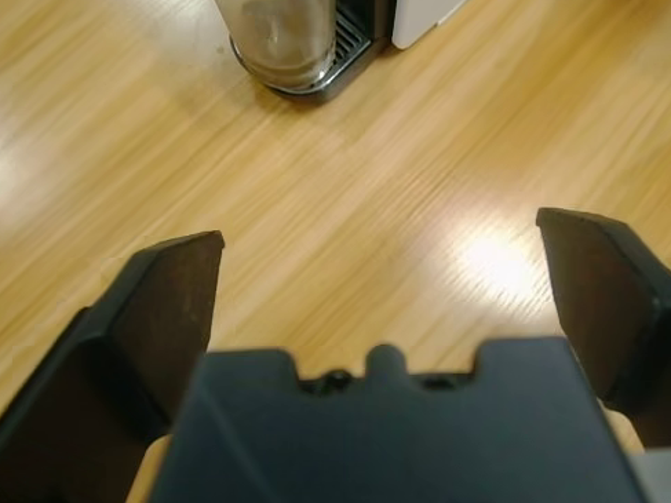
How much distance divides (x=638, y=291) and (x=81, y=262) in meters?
0.313

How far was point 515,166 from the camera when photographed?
0.296m

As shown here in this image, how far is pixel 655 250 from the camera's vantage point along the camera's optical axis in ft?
0.917

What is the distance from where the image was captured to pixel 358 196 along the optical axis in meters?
0.294

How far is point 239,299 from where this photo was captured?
0.281 m

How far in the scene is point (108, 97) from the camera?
12.34 inches

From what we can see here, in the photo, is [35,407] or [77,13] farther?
[77,13]

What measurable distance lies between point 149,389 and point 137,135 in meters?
0.267

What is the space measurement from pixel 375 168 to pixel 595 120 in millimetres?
177

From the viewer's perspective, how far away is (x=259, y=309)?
0.280 metres

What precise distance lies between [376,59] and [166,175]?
178 mm

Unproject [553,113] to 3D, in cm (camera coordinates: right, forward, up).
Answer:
(16.8, 30.4, 10.6)

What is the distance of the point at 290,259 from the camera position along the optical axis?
0.938 ft

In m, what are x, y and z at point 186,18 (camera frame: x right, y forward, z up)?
(-0.112, 0.325, 0.176)

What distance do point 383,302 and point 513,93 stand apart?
19.1 cm

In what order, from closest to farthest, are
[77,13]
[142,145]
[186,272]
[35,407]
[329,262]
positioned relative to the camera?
[35,407] → [186,272] → [329,262] → [142,145] → [77,13]

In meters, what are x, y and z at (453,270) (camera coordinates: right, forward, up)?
(0.083, 0.281, -0.014)

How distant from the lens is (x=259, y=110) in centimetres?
30.9

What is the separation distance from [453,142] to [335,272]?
0.131m

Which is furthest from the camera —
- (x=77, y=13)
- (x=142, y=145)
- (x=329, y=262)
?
(x=77, y=13)

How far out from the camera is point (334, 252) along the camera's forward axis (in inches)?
11.26

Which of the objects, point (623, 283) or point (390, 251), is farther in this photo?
point (390, 251)
